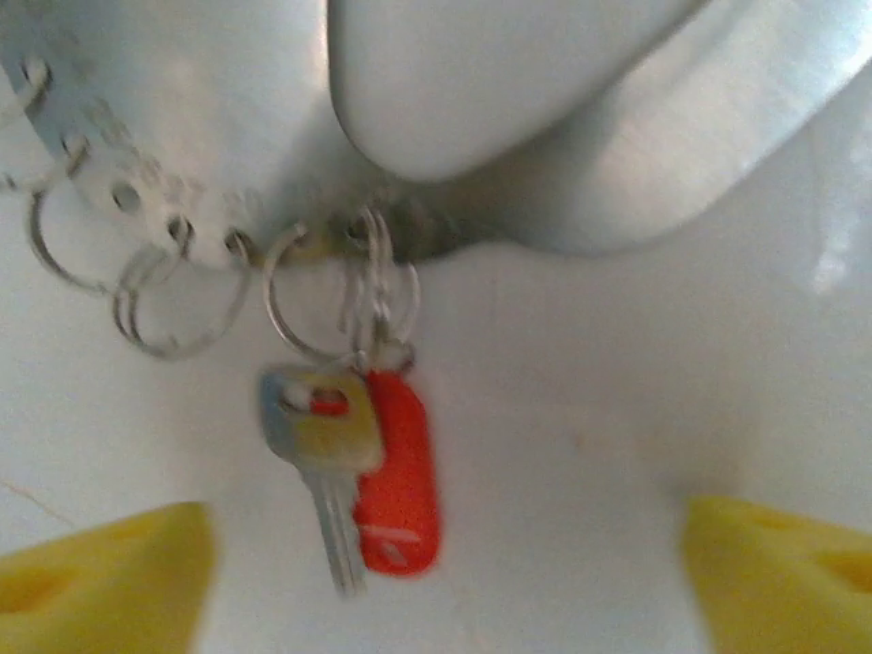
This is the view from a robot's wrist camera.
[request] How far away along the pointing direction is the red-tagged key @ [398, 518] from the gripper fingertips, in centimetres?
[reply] It's 0.8 cm.
